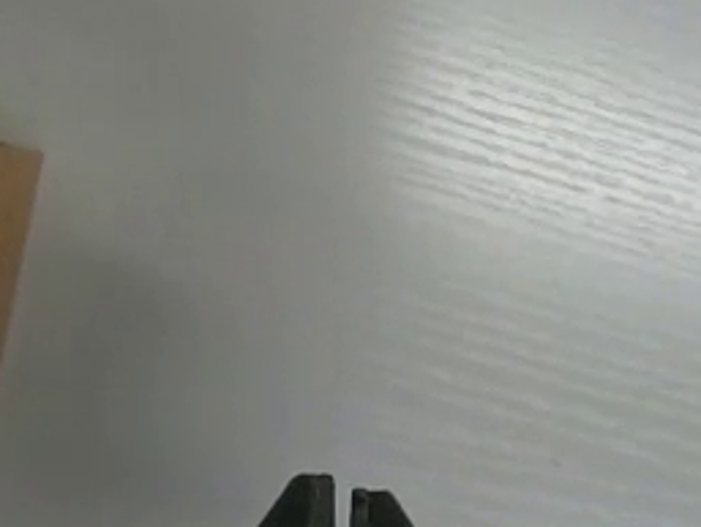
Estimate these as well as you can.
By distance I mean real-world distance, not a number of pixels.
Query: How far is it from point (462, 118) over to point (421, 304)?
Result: I'd say 4.1 centimetres.
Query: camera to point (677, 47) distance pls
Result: Roughly 23.3 centimetres from the viewpoint.
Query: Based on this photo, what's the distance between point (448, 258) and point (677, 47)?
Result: It's about 6.6 centimetres.
